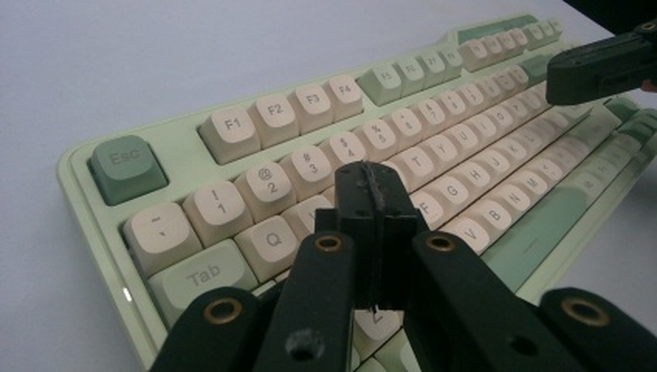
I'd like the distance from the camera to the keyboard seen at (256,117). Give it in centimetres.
13.2 cm
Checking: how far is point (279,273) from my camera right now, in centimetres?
11.1 cm
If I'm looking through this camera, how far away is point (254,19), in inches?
9.3 in
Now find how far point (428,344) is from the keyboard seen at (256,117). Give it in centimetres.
10.0 cm
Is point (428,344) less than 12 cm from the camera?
yep
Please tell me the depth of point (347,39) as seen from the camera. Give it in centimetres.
25.2 cm
